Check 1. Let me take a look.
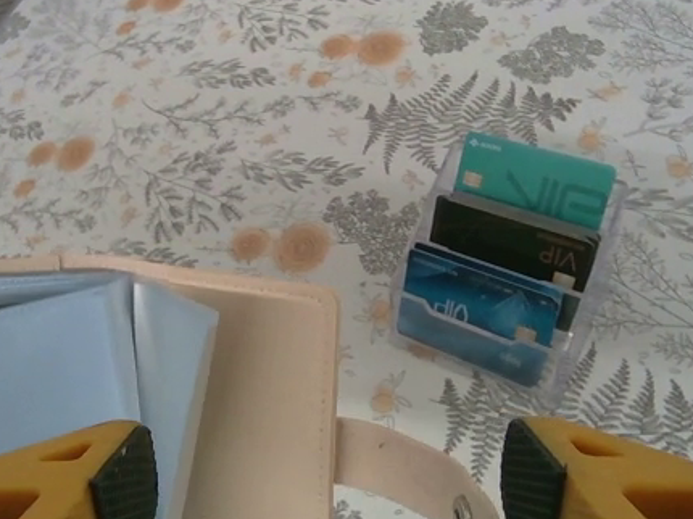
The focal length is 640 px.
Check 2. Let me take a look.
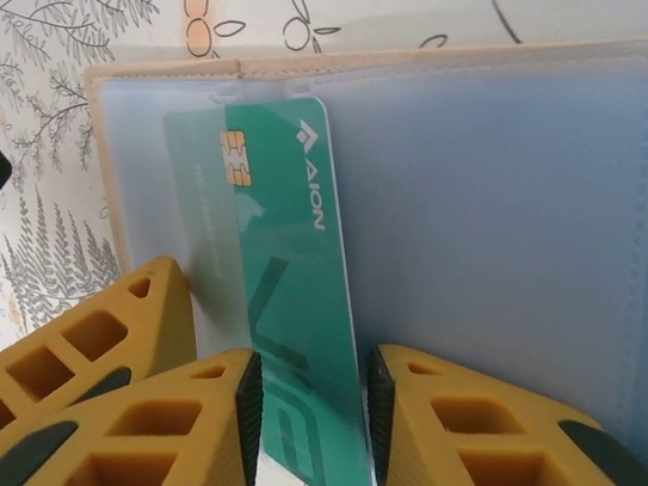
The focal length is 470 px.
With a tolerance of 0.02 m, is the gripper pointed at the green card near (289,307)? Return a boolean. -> true
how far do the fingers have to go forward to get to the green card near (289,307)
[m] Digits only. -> 0.013
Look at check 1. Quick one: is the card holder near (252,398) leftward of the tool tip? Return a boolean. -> true
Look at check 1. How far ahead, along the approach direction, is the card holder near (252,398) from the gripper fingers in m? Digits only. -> 0.089
